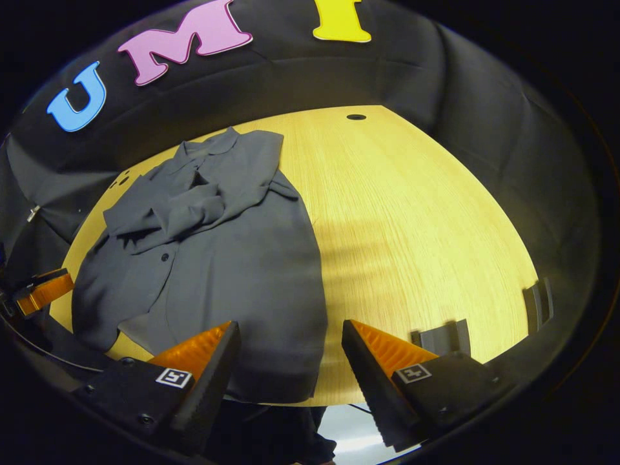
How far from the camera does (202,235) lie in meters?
0.25

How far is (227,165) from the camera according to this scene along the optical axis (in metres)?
0.37

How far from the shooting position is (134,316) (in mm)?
173

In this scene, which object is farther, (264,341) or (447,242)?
(447,242)

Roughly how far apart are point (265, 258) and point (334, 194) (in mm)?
135

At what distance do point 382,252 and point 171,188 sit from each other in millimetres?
441

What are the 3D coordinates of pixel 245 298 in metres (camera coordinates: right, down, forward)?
(-0.061, 0.074, 0.186)

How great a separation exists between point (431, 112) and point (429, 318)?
0.71 metres

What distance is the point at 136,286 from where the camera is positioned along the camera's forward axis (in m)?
0.20

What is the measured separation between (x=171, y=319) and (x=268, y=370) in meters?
0.13

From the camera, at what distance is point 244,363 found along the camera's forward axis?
143mm

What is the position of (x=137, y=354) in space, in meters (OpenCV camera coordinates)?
(-0.204, 0.172, 0.141)

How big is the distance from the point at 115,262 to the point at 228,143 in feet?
1.29

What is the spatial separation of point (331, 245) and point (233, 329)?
14.1cm

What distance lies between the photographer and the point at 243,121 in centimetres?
55.9

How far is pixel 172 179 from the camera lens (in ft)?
1.35

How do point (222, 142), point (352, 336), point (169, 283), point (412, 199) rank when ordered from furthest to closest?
point (222, 142) > point (412, 199) > point (169, 283) > point (352, 336)

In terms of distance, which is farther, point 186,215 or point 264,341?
point 186,215

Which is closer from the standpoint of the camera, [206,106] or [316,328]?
[316,328]

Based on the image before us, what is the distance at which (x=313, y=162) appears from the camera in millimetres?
341

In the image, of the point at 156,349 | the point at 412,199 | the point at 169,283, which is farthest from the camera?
the point at 412,199

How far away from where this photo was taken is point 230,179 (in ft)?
1.09

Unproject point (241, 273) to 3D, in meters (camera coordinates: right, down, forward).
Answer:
(-0.071, 0.049, 0.205)
